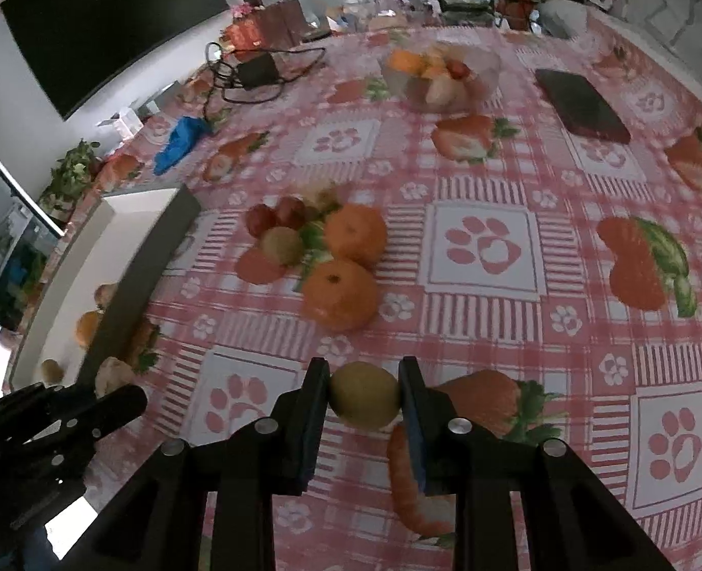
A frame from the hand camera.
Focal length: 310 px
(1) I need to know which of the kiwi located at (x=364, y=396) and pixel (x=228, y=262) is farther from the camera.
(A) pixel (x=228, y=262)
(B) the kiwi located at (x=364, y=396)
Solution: A
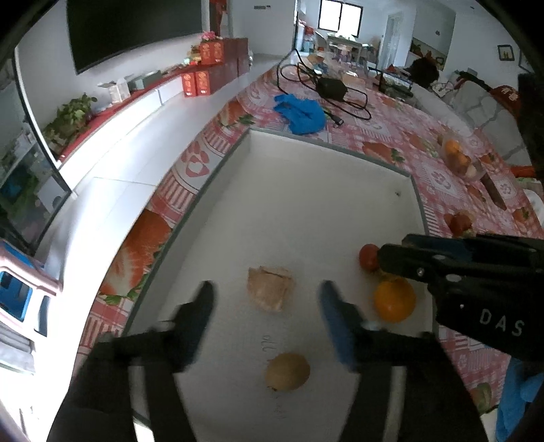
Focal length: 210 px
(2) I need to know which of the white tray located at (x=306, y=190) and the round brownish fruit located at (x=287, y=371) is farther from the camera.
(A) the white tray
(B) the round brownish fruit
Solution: A
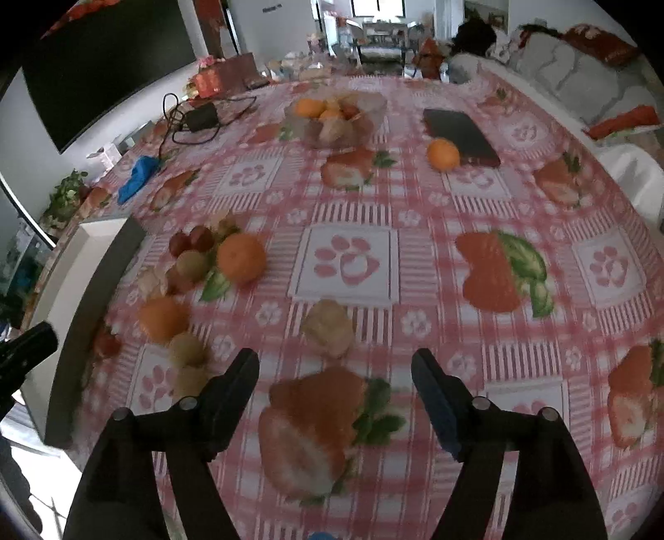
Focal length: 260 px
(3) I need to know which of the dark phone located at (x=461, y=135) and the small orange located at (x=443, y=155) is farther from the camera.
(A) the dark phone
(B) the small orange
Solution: A
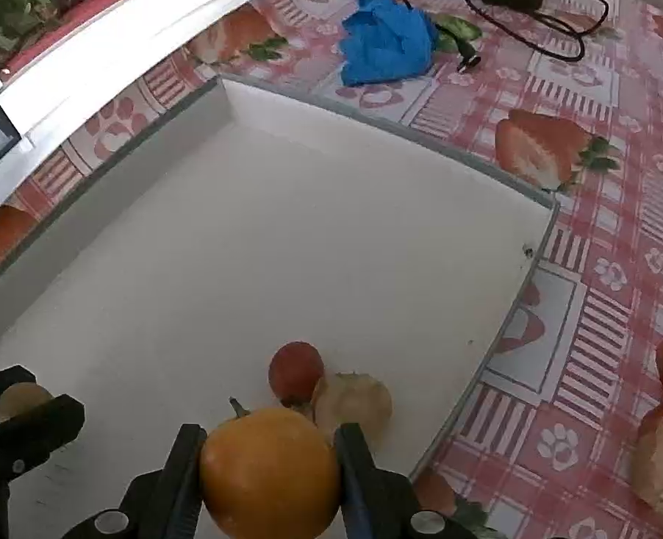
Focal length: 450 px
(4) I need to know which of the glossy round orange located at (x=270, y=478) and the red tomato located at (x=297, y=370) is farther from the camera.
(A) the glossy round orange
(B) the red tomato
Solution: B
